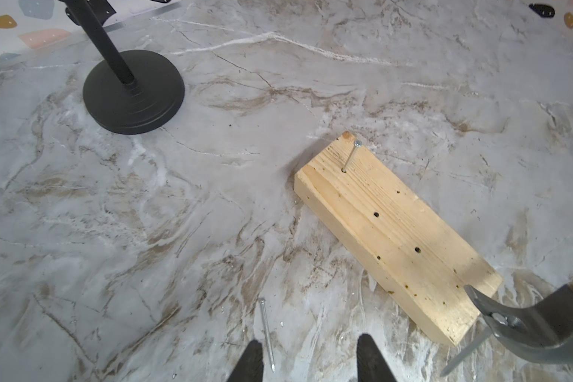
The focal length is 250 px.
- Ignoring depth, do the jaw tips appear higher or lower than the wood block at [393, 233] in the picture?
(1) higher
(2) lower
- 2
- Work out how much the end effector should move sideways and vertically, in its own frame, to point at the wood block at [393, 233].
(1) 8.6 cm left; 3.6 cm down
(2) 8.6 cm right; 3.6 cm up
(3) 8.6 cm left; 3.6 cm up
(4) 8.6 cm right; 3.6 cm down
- 4
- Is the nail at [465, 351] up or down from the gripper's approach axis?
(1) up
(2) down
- 2
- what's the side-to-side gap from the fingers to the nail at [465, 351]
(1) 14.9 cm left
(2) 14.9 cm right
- 2
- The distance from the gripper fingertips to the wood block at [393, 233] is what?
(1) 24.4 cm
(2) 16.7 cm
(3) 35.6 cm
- 2
